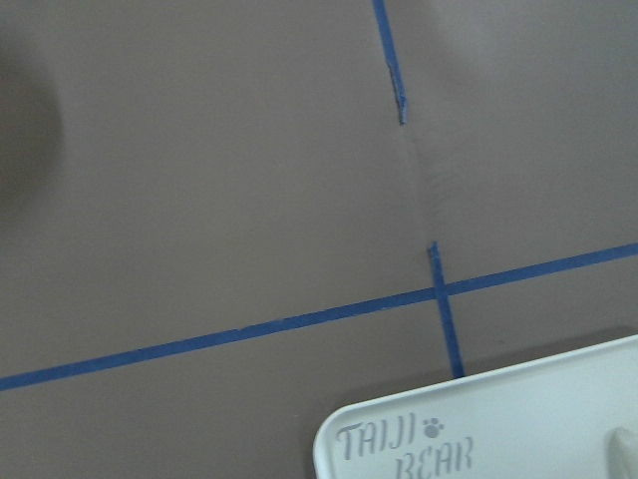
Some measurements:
viewer distance to the spot at (x=177, y=19) (millimetres) = 374
the spot at (x=38, y=29) depth estimate (millimetres) = 365
d(the spot at (x=366, y=386), the spot at (x=177, y=19)) (millimetres) = 327
direct distance the spot at (x=168, y=458)–the spot at (x=63, y=21) (millimetres) = 348
